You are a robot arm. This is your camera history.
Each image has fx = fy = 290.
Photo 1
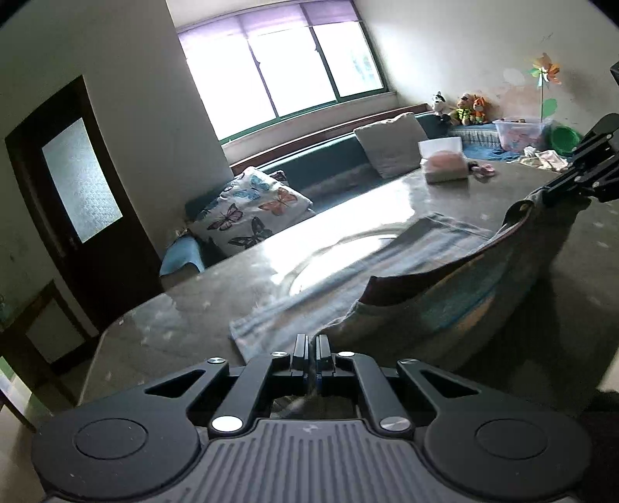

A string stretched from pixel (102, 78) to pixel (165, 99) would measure 0.58m.
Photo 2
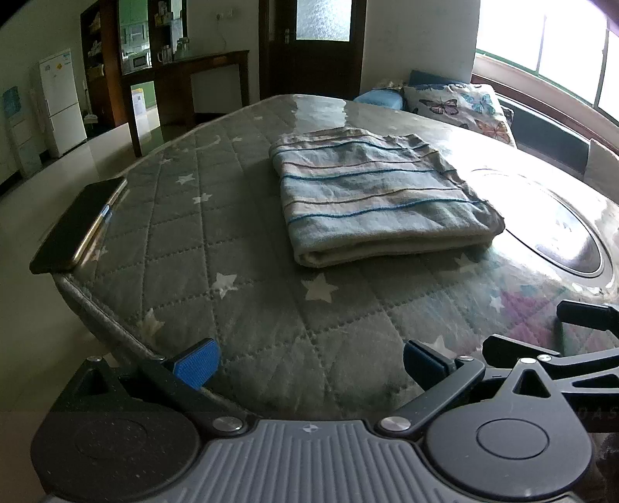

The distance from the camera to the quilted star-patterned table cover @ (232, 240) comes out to 0.24m.
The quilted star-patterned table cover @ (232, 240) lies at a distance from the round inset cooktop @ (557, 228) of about 0.41m.
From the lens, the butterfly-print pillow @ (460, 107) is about 1.23m away.
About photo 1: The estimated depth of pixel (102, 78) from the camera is 1.27m.
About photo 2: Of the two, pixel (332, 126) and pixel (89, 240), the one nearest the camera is pixel (89, 240).
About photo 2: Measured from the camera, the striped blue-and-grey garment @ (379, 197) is 0.25m away.
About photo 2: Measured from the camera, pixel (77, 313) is 0.18m away.
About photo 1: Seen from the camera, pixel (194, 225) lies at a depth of 1.63m.
